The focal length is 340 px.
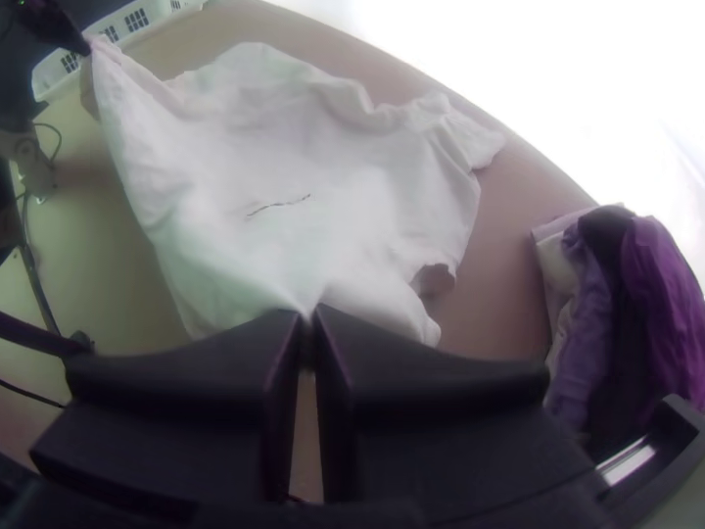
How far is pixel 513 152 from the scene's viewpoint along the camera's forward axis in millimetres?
505

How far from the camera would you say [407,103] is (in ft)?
1.70

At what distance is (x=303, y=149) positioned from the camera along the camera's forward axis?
45.1cm

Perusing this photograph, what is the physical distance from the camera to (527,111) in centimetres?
57.2

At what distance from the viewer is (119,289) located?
0.36 meters

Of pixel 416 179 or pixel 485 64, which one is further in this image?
pixel 485 64

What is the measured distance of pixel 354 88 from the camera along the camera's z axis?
475mm

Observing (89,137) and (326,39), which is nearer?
(89,137)

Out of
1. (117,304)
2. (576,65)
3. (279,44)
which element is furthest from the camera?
(279,44)

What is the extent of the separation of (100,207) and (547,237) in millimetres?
643

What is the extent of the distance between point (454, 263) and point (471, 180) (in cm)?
13.0

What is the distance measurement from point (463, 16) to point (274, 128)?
1.533 ft

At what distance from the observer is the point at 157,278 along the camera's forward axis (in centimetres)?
37.5

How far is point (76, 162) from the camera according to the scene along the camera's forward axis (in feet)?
1.41

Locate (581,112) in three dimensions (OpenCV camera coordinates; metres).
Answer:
(0.470, -0.278, 0.505)

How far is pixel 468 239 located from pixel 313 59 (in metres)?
0.44

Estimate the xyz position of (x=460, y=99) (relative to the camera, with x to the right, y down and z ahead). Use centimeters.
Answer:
(20.7, -29.3, 54.2)

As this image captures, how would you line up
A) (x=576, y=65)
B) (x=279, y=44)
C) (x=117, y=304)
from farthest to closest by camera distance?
(x=279, y=44), (x=576, y=65), (x=117, y=304)

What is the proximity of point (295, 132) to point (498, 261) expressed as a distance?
342 mm

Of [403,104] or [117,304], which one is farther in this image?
[403,104]

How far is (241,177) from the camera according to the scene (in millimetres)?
405

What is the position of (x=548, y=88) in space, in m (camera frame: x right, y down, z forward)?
(0.408, -0.330, 0.522)

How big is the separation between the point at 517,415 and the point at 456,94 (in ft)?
2.06
